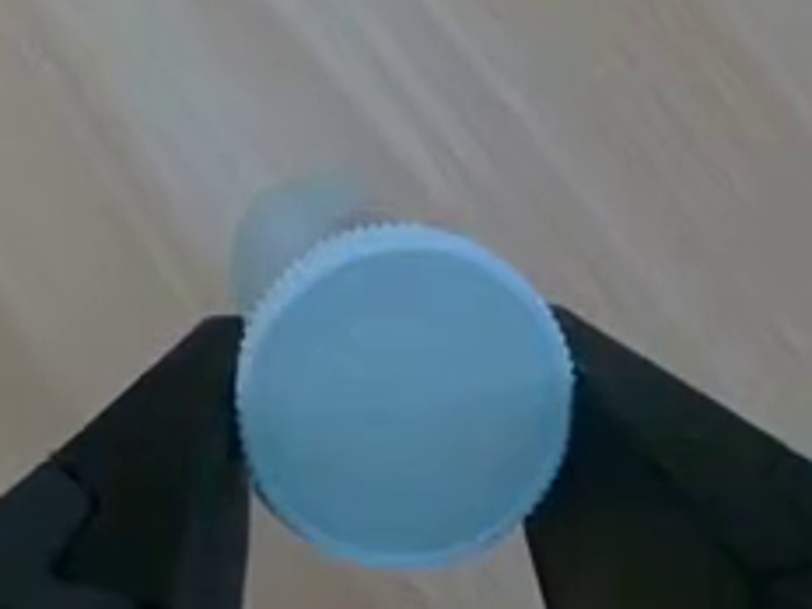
Query: How wide is the white cap from the gripper's point of view? Report lengths in mm.
Result: 25
